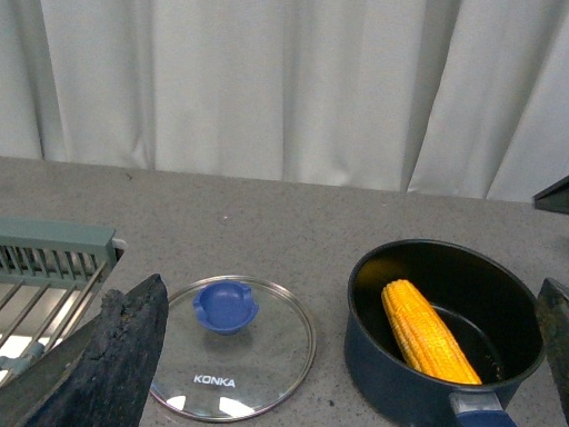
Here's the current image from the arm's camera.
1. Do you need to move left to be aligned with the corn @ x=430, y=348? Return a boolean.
False
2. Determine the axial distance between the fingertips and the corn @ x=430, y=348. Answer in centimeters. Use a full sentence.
Looking down the gripper's axis, the fingertips are behind the corn @ x=430, y=348 by 18.6 cm.
